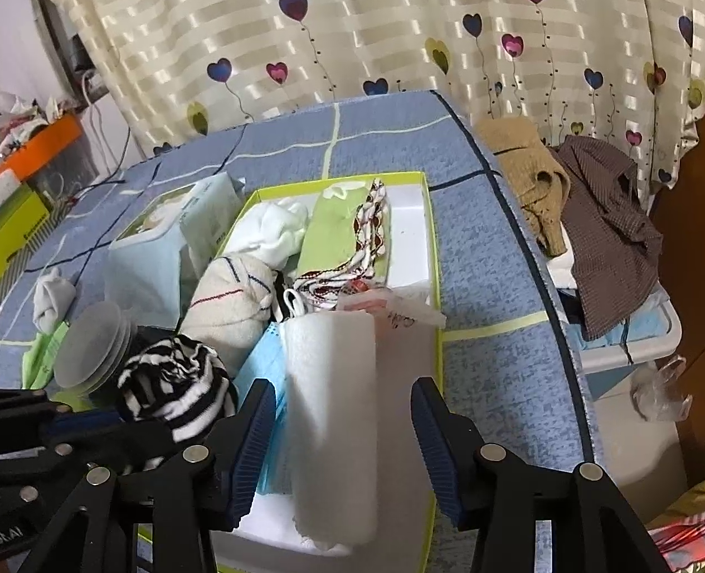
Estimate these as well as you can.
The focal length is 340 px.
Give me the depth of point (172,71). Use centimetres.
Approximately 50.8 centimetres.
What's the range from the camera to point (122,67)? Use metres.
Point (122,67) sits about 0.473 metres away.
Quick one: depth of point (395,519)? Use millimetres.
Estimated at 130 millimetres.
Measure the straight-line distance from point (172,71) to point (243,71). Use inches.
Around 6.0 inches.
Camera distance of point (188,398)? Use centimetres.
Close to 12.0 centimetres.
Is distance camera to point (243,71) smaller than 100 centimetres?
yep
